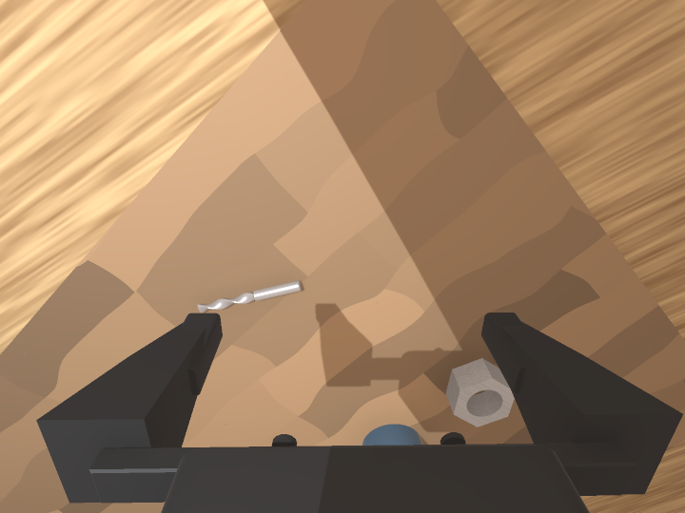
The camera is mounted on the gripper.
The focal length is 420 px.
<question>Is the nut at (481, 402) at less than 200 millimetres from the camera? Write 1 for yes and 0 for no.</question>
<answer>0</answer>
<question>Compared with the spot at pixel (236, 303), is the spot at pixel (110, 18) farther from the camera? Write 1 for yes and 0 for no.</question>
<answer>0</answer>
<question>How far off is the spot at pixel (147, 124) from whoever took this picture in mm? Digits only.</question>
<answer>217</answer>
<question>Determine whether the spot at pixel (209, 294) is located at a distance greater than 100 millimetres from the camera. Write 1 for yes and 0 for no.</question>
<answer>1</answer>
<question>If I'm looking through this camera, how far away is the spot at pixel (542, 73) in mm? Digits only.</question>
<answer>212</answer>
